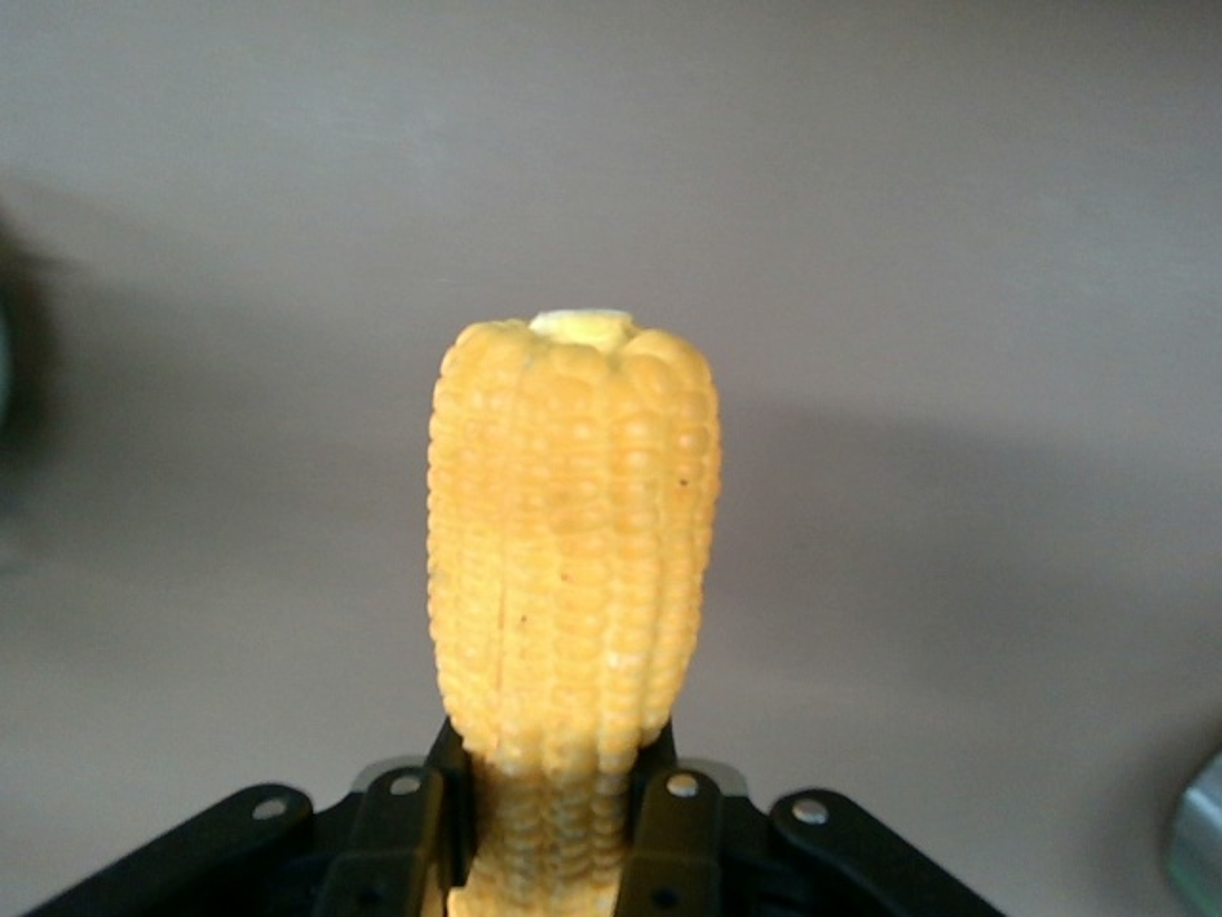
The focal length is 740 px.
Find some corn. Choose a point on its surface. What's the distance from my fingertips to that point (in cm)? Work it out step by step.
Where the fingertips would meet: pixel (567, 730), depth ≈ 16.4 cm
Corn: pixel (575, 444), depth ≈ 10.9 cm
Forward = object depth - fingertip depth = 10.9 - 16.4 = -5.5 cm
Right of the fingertips ≈ 0.5 cm
Down from the fingertips ≈ -6.2 cm
Straight-line distance = sqrt(forward^2 + right^2 + down^2) = sqrt((-5.5)^2 + 0.5^2 + (-6.2)^2) = 8.3 cm
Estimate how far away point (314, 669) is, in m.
0.536
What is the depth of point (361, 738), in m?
0.548
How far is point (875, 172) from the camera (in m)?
0.417
